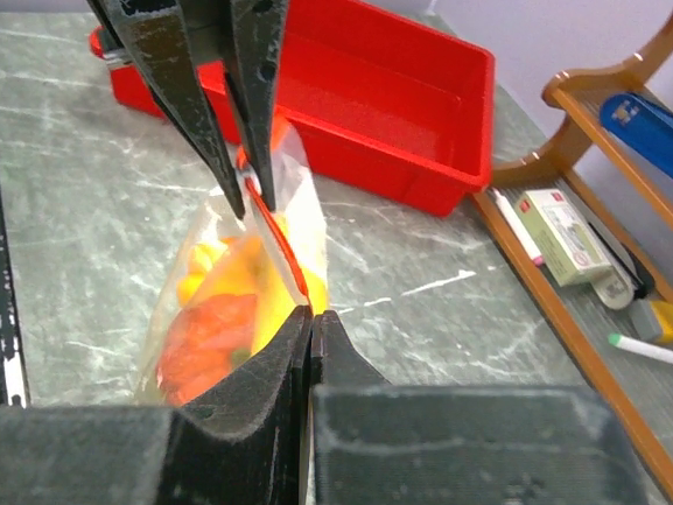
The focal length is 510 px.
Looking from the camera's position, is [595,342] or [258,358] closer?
[258,358]

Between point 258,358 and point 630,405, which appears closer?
point 258,358

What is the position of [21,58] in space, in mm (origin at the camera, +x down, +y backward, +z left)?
(-220, -570, 358)

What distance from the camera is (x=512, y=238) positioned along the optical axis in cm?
56.7

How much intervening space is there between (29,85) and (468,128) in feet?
1.68

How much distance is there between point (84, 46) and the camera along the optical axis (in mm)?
609

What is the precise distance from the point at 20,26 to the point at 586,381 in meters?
0.75

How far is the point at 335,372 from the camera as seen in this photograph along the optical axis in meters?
0.09

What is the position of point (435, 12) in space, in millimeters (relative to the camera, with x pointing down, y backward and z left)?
(-439, -925, -181)

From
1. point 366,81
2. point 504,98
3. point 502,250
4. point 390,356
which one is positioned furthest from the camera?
point 504,98

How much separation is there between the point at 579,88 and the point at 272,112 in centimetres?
42.8

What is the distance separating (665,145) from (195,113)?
46.5 centimetres

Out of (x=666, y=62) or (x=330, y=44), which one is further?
(x=330, y=44)

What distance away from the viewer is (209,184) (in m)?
0.53

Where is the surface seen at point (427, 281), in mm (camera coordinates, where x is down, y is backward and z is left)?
(31, -530, -95)

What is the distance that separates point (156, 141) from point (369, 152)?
23.0cm

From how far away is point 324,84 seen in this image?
0.68m

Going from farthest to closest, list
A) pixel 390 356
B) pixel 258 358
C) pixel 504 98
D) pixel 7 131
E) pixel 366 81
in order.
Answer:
pixel 504 98 → pixel 366 81 → pixel 7 131 → pixel 390 356 → pixel 258 358

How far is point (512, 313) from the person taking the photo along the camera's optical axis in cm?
53.4

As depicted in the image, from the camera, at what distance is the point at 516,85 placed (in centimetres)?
80.0

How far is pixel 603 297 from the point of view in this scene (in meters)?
0.55

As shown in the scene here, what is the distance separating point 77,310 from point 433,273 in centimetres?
34.1

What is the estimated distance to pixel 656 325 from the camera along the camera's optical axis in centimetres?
52.4
